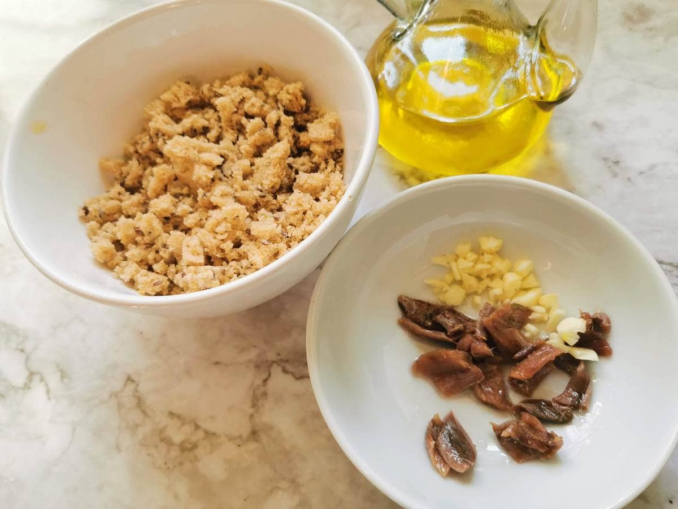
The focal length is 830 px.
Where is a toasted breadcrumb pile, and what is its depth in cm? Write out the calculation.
Location: (216, 183)
Edge pixels: (98, 258), (335, 114)
Size in pixels = sqrt((335 - 98)^2 + (258 - 114)^2) = 277 px
Real size: about 10.5 cm
Distance = focal length * real size / size in pixels = 830 * 10.5 / 277 = 31.5 cm
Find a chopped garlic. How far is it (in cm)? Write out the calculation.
Location: (495, 281)
Edge pixels: (434, 257), (564, 311)
Size in pixels = sqrt((564 - 434)^2 + (311 - 257)^2) = 141 px
Real size: about 5.5 cm
Distance = focal length * real size / size in pixels = 830 * 5.5 / 141 = 32.4 cm
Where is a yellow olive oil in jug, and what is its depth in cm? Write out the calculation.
Location: (465, 94)
Edge pixels: (379, 100), (575, 86)
Size in pixels = sqrt((575 - 379)^2 + (100 - 86)^2) = 196 px
Real size: about 7.8 cm
Distance = focal length * real size / size in pixels = 830 * 7.8 / 196 = 33.0 cm
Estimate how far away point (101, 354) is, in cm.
32.6
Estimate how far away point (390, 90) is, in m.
0.34
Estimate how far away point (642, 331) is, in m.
0.30
